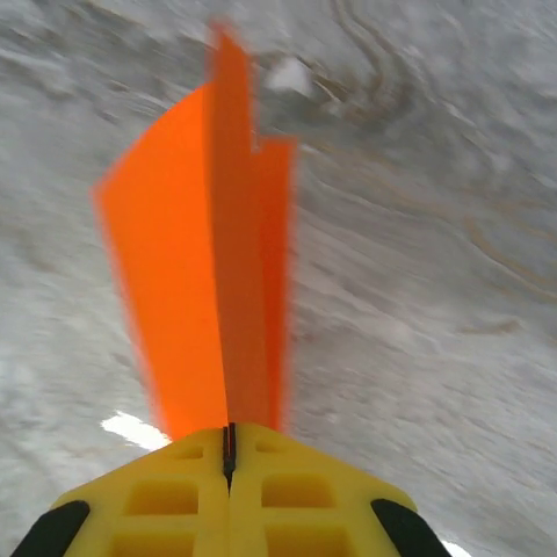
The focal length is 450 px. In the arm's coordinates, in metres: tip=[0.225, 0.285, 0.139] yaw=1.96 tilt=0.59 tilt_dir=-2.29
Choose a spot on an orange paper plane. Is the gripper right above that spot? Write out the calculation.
Orange paper plane: pixel (193, 205)
Going straight down, the gripper lands at: (305, 373)
Offset right in the picture ≈ -0.052 m
Offset up in the picture ≈ 0.083 m
Picture right, in the arm's axes = (cos(yaw), sin(yaw)) = (cos(1.96), sin(1.96)) = (-0.379, 0.925)
Picture up, in the arm's axes = (-sin(yaw), cos(yaw)) = (-0.925, -0.379)
Move = offset right * picture right + offset up * picture up = -0.052 * (-0.379, 0.925) + 0.083 * (-0.925, -0.379) = (-0.057, -0.080) m
Goal = tip + move = (0.225, 0.285) + (-0.057, -0.080) = (0.168, 0.205) m
Distance to move = sqrt((-0.057)^2 + (-0.080)^2) = 0.098 m
Lined up (within 0.02 m)? 0.098 >= 0.02, so no
